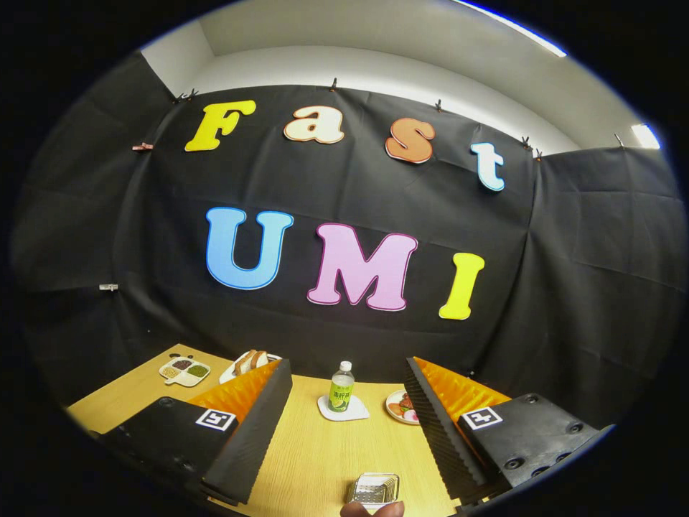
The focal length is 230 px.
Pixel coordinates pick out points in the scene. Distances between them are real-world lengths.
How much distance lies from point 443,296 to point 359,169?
592 mm

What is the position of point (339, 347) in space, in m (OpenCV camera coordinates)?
(-0.018, 0.359, 0.772)

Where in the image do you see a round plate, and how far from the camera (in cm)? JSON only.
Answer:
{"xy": [400, 408], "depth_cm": 56.2}

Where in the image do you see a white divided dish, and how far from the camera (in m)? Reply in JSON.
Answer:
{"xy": [184, 371], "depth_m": 0.567}

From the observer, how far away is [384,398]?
643 mm

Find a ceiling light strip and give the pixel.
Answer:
(513,26)

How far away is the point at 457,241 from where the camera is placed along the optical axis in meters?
0.776

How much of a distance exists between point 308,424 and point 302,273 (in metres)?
0.531

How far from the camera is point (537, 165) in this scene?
30.27 inches

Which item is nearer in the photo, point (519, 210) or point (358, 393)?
point (358, 393)

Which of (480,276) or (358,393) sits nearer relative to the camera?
(358,393)

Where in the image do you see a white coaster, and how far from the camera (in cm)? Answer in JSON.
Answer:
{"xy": [344, 411], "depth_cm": 54.2}

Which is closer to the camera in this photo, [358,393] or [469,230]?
[358,393]

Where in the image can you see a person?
(372,509)

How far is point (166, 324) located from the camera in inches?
29.48

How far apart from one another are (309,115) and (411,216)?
590 mm

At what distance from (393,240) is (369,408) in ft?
2.050

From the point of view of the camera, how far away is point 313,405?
574 millimetres

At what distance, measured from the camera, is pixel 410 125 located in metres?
0.754

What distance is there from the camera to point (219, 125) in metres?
0.707

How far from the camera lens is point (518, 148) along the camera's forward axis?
0.776 metres

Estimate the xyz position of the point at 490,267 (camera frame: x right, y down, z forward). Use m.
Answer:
(0.564, 0.034, 0.787)
